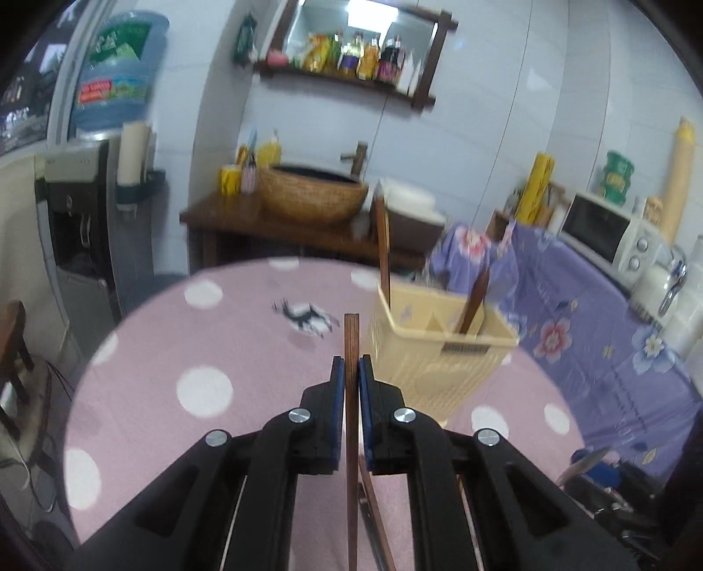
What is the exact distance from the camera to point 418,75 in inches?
33.00

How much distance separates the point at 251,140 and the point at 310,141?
25.4 cm

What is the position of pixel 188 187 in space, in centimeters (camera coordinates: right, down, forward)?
(-52.4, -34.5, 69.8)

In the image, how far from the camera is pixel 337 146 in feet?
3.37

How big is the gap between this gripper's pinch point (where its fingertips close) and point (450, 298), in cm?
17.4

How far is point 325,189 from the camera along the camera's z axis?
72.5 cm

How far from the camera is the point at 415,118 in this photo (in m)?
0.97

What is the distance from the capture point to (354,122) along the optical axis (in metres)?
0.97

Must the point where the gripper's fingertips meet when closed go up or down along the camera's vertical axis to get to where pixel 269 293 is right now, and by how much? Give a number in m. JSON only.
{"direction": "up", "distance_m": 0.038}

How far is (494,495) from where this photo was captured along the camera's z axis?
0.04 meters

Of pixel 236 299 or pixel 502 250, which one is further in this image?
pixel 502 250

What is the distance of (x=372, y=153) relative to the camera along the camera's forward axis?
1.05 m

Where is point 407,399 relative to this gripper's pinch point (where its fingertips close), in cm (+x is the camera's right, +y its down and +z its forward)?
(5.5, 7.0, 12.2)

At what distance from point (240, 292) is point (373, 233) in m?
0.50

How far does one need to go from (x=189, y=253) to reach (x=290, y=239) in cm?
40.2

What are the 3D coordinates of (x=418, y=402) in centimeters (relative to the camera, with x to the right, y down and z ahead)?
(6.8, 11.1, 25.8)

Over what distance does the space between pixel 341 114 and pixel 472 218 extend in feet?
2.64

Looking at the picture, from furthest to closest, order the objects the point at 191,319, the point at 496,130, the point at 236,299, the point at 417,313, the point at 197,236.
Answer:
the point at 496,130
the point at 197,236
the point at 236,299
the point at 191,319
the point at 417,313

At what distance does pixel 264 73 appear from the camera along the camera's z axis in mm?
792

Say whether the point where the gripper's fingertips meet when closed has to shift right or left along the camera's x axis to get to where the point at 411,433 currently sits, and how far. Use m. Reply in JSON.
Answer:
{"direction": "right", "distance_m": 0.018}

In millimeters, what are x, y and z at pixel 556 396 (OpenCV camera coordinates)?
(403, 201, 391)

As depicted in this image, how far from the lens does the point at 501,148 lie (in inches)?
40.62

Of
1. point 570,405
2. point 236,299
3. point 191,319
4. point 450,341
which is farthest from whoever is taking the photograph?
point 570,405

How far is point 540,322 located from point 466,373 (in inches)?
30.75

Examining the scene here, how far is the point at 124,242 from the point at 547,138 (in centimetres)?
192.0

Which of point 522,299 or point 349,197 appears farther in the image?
point 522,299

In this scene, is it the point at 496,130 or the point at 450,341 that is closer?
the point at 450,341
